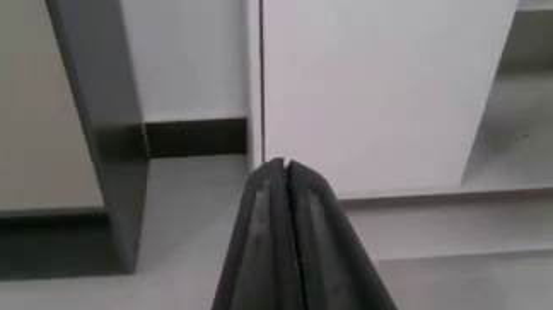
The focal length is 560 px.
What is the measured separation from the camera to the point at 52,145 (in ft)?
1.800

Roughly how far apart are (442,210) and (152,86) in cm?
43.8

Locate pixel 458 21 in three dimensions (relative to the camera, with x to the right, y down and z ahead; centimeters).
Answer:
(15.7, -11.5, 50.6)

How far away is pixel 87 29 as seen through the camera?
1.806 feet

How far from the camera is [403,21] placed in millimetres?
500

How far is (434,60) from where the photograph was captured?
0.530 m

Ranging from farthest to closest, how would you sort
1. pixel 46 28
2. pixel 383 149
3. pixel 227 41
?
1. pixel 227 41
2. pixel 383 149
3. pixel 46 28

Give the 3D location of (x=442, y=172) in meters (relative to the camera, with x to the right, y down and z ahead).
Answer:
(0.181, 0.021, 0.620)

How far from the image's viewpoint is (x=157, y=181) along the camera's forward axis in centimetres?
82.3

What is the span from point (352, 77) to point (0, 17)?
1.023 ft

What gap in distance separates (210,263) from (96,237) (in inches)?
5.96

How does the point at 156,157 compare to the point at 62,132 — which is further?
the point at 156,157

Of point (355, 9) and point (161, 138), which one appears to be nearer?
point (355, 9)

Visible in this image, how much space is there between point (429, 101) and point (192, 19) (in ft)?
1.127

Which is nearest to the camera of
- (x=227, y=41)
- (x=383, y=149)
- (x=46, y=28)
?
(x=46, y=28)

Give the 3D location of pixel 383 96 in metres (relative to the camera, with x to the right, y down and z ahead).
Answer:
(0.101, -0.055, 0.549)

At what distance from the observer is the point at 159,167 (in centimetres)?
84.3

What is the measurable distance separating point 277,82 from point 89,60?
0.189 metres

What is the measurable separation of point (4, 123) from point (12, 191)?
0.301ft

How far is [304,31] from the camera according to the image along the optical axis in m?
0.498

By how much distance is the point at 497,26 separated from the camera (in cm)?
51.4

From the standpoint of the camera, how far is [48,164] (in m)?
0.564

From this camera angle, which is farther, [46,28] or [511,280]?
[511,280]
